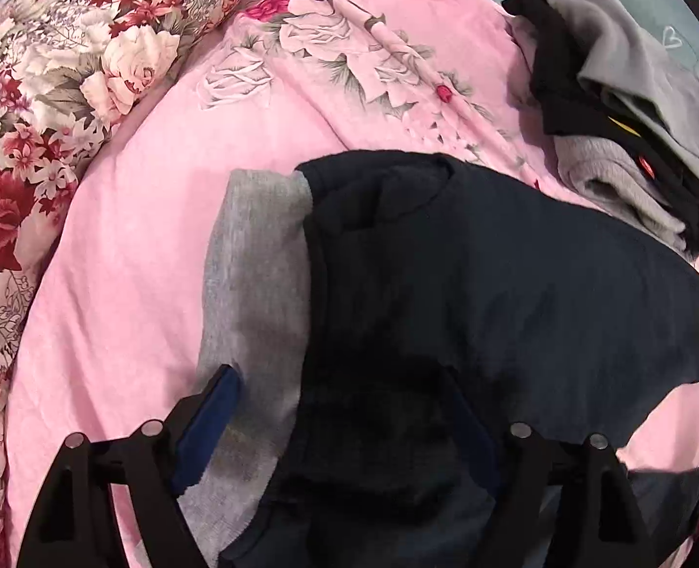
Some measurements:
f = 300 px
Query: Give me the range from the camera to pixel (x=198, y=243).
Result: Roughly 0.137 m
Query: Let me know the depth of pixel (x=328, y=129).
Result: Roughly 0.163 m
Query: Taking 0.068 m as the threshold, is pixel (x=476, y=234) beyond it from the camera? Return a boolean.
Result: True
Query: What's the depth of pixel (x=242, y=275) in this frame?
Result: Roughly 0.114 m
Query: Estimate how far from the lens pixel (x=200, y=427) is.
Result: Roughly 0.073 m
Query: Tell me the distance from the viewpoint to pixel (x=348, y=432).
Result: Roughly 0.106 m
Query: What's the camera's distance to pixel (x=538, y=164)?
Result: Roughly 0.175 m
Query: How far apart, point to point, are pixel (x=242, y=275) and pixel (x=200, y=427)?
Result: Roughly 0.061 m
